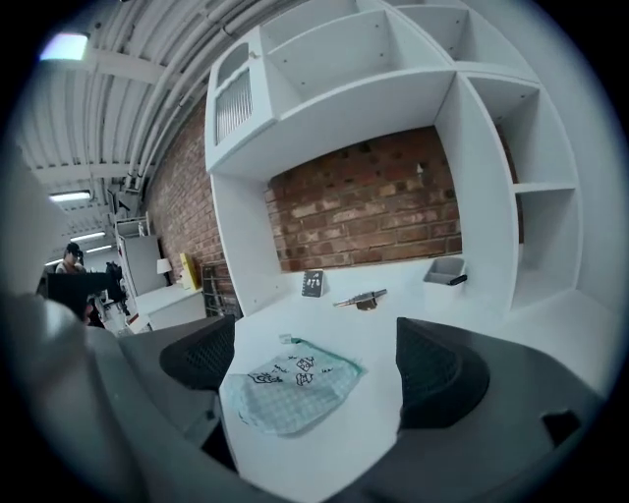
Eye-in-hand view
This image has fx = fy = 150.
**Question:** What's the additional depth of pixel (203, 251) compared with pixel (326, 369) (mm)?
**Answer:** Estimated 866 millimetres.

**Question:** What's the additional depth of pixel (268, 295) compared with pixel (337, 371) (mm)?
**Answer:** Estimated 380 millimetres.

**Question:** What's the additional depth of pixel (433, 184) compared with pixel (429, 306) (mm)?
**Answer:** Estimated 109 millimetres.

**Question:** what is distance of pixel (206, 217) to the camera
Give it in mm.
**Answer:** Maybe 959 millimetres.

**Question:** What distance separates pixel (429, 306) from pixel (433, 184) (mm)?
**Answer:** About 406 millimetres apart.

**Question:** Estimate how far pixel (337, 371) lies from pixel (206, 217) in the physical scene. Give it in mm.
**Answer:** Somewhere around 1212 millimetres.

